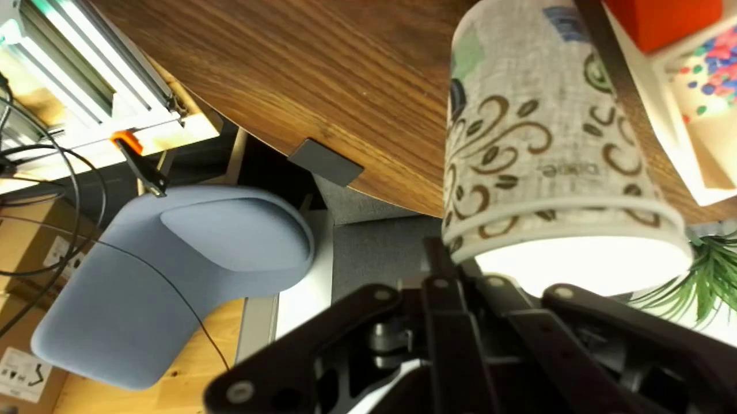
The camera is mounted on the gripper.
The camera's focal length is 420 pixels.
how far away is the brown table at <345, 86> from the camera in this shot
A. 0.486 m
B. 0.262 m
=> B
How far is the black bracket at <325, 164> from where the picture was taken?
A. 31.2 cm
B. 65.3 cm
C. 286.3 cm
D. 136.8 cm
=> A
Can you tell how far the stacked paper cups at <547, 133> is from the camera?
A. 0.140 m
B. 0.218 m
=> A
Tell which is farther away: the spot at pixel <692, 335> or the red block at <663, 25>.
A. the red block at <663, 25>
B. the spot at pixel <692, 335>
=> A
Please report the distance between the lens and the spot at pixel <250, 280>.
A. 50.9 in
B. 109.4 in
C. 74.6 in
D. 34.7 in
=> C
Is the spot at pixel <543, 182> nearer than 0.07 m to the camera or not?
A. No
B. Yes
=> A
